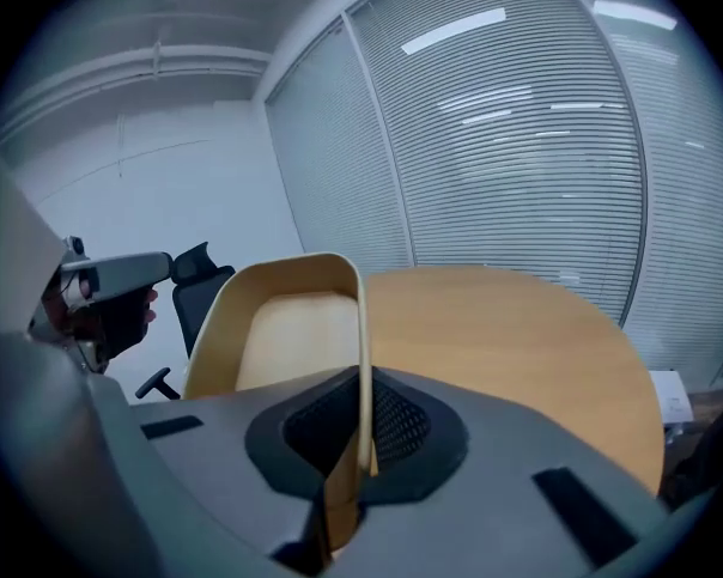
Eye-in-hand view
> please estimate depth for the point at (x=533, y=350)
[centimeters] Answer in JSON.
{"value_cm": 24.8}
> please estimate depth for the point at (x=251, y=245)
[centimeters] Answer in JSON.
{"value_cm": 145.3}
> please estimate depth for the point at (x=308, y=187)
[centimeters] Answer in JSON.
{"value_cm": 125.7}
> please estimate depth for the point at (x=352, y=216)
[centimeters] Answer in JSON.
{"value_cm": 110.4}
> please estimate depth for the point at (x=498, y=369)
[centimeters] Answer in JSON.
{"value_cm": 25.0}
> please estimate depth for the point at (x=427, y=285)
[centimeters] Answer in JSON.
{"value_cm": 62.6}
